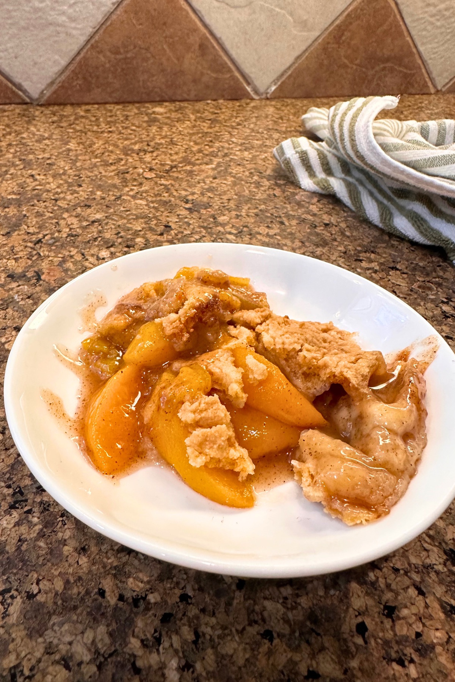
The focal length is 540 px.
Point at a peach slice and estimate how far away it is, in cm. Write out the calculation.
Location: (178, 433)
Endpoints: (160, 378), (223, 504)
Span in the image = sqrt((223 - 160)**2 + (504 - 378)**2) = 141 px
True span ~ 4.9 cm
Distance = focal length * true span / span in the image = 540 * 4.9 / 141 = 18.8 cm
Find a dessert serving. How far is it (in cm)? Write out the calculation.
Location: (250, 398)
Endpoints: (80, 352), (424, 445)
Span in the image = sqrt((424 - 80)**2 + (445 - 352)**2) = 356 px
True span ~ 13.2 cm
Distance = focal length * true span / span in the image = 540 * 13.2 / 356 = 20.0 cm
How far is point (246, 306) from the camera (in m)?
0.234
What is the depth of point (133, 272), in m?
0.252
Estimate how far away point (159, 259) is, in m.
0.258
